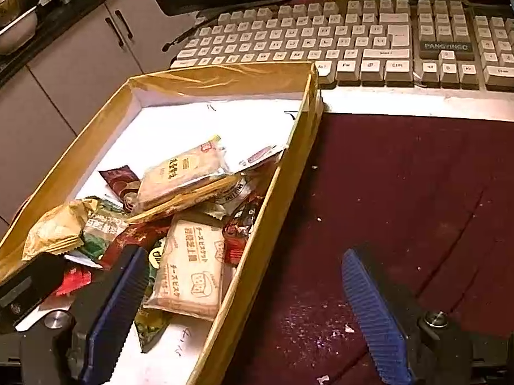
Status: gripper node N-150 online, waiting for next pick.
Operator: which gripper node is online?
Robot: Node N-150
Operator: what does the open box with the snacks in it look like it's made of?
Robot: It looks like cardboard with shiny brown tape along its edges.
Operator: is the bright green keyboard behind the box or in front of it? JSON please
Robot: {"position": "behind the box", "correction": "the keyboard is beige and grey, not bright green"}
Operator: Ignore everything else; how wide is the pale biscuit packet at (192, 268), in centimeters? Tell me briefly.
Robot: 3.8 cm or so.
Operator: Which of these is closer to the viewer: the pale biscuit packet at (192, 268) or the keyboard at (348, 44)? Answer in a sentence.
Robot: The pale biscuit packet is nearer the lens.
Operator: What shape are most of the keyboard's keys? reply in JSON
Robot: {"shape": "roughly square"}
